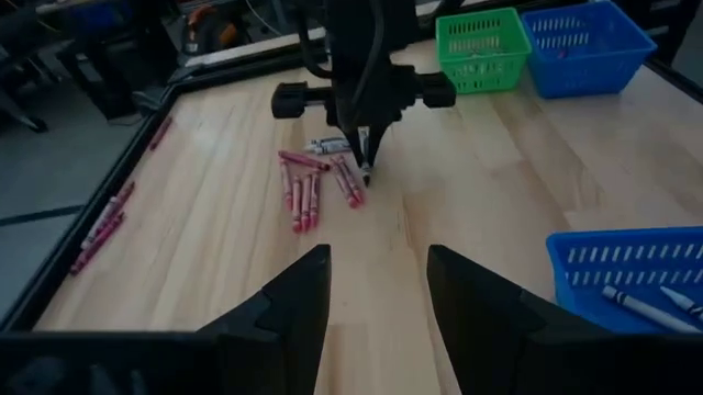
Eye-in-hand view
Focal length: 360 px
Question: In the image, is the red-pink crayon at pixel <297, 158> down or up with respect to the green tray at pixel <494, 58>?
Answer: down

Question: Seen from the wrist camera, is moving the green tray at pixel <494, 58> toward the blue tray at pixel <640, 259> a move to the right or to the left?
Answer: right

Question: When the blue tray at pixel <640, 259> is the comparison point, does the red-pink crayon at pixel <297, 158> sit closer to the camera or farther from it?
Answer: farther

